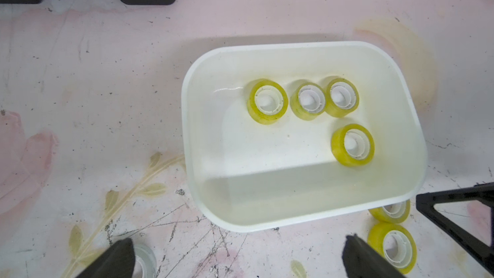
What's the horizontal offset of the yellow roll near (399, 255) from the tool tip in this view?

7.2 inches to the right

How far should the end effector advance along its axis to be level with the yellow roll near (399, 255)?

4.0 inches

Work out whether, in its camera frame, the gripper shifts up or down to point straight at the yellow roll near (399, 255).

Down

